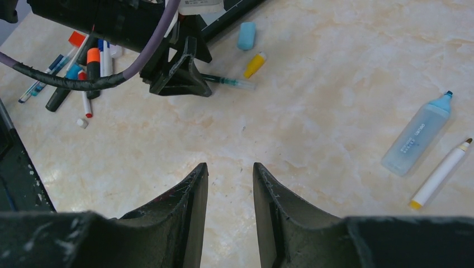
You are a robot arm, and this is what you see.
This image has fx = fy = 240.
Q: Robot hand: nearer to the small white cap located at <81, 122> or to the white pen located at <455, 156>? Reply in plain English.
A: The white pen is the closer one.
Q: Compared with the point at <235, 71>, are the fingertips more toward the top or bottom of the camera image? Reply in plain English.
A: The fingertips are nearer the bottom of the camera image than the point at <235, 71>.
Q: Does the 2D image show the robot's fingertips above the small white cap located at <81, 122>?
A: No.
